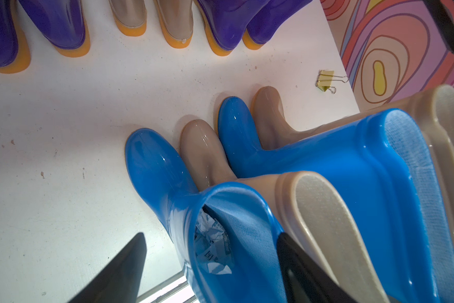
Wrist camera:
gripper aim correction toward the blue boot located at column 362, row 154	120 mm right; 20 mm up
forward reach from the gripper tips to the blue boot located at column 362, row 154	57 mm
fingertips → the purple boot located at column 286, row 3	399 mm
gripper-frame in-plane end effector move to the glossy beige rubber boot located at column 127, row 6	133 mm left; 149 mm up
